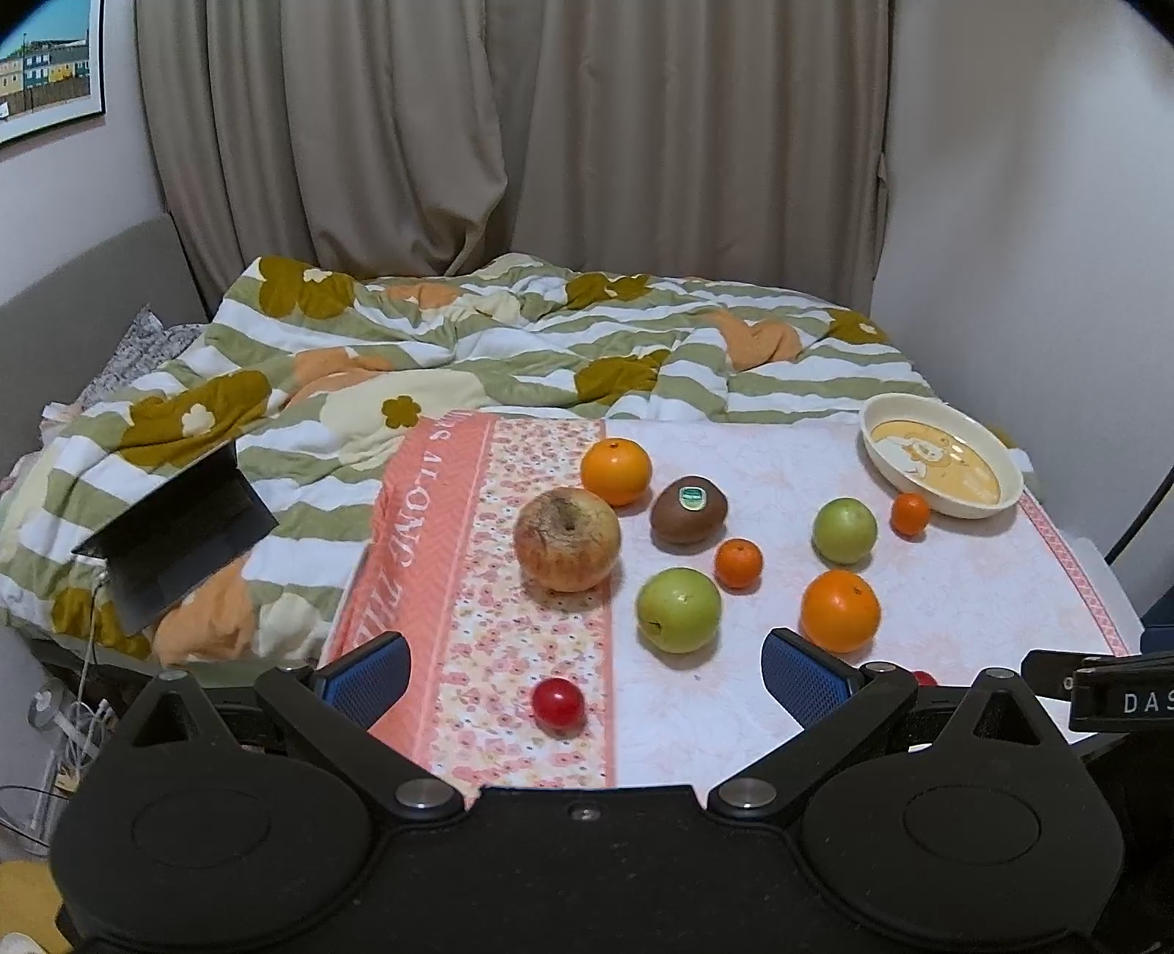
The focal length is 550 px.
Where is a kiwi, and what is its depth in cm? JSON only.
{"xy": [690, 508], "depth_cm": 39.5}
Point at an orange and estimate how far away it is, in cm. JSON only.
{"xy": [841, 610], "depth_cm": 32.1}
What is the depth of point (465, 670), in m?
0.332
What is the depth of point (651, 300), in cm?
124.2
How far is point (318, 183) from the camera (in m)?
1.154
